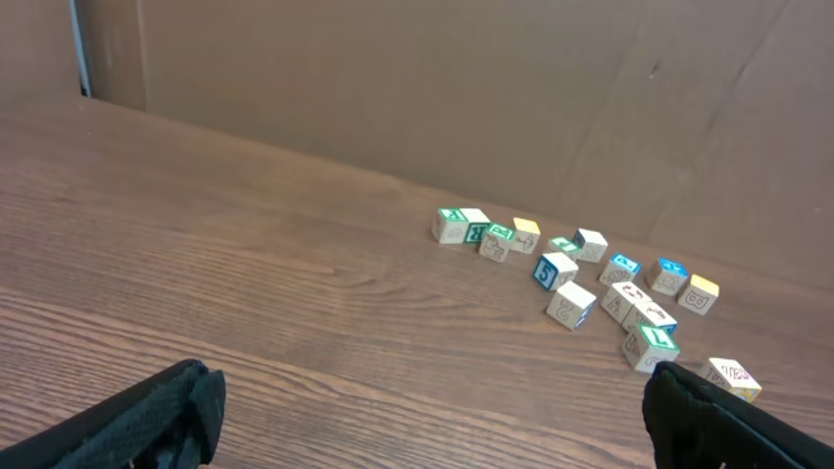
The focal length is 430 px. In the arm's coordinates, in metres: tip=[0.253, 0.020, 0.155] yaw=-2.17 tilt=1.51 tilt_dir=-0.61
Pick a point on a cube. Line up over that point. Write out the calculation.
Cube: at (649, 347)
Going straight down, the gripper lands: below the picture
Offset right in the picture ≈ 0.239 m
Offset up in the picture ≈ 0.201 m
Picture right, in the arm's axes = (cos(yaw), sin(yaw)) = (cos(-2.17), sin(-2.17)) = (-0.564, -0.826)
Picture up, in the arm's axes = (-sin(yaw), cos(yaw)) = (0.826, -0.564)
Move = offset right × picture right + offset up × picture up = 0.239 × (-0.564, -0.826) + 0.201 × (0.826, -0.564) = (0.031, -0.311) m
New position = tip + move = (0.253, 0.020) + (0.031, -0.311) = (0.284, -0.291) m
Distance to move = √(0.031² + (-0.311)²) = 0.313 m
Lined up before the move (within 0.02 m)? 0.313 ≥ 0.02, so no
